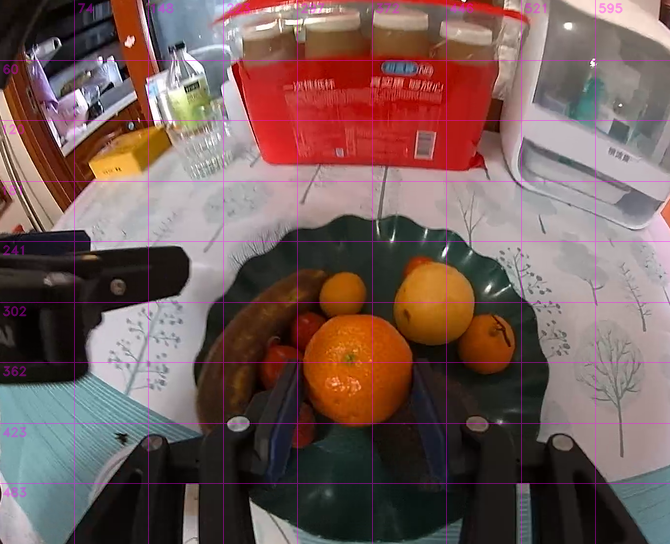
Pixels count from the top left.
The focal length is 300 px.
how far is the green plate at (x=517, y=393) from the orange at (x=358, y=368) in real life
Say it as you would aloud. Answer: one hundred twenty-nine millimetres
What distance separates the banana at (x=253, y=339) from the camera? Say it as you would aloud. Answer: one hundred seventy-nine millimetres
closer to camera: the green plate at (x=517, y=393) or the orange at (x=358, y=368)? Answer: the orange
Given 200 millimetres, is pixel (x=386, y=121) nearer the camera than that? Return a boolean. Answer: false
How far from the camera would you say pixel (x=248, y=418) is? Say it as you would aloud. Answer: eighty millimetres
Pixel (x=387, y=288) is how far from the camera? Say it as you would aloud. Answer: two hundred twenty-eight millimetres
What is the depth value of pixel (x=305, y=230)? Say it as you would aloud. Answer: two hundred fifty-two millimetres
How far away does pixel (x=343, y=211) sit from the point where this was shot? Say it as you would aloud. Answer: three hundred three millimetres
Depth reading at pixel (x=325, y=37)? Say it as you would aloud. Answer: two hundred twenty-five millimetres
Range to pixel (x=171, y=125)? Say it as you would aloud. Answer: four hundred seventy-one millimetres
